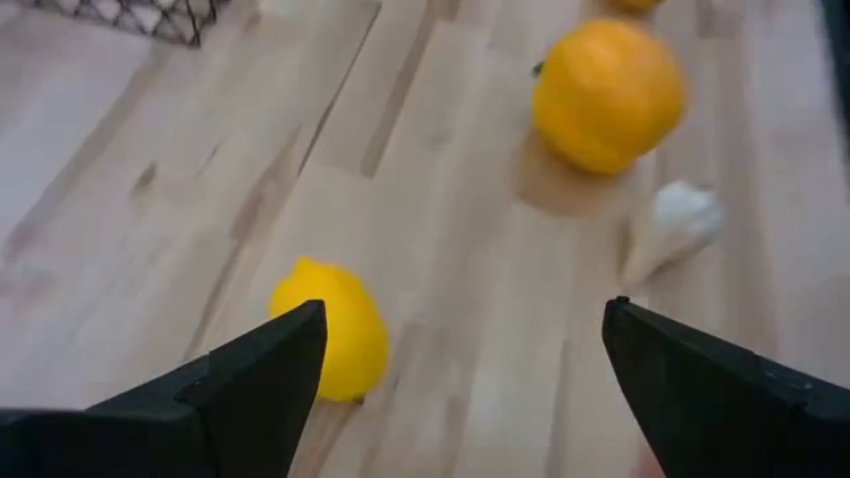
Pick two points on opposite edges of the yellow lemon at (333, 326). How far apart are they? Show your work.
Real size ~ 6.6 cm
Edges: (296, 265), (371, 389)
Size in pixels = sqrt((371 - 296)**2 + (389 - 265)**2) = 145 px
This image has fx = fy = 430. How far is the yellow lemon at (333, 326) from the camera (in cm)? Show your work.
Depth = focal length * real size / size in pixels = 430 * 6.6 / 145 = 19.6 cm
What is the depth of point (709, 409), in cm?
7.2
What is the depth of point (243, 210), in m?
0.251
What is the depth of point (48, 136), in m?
0.259
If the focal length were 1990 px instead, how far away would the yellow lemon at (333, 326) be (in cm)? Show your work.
Depth = focal length * real size / size in pixels = 1990 * 6.6 / 145 = 90.6 cm
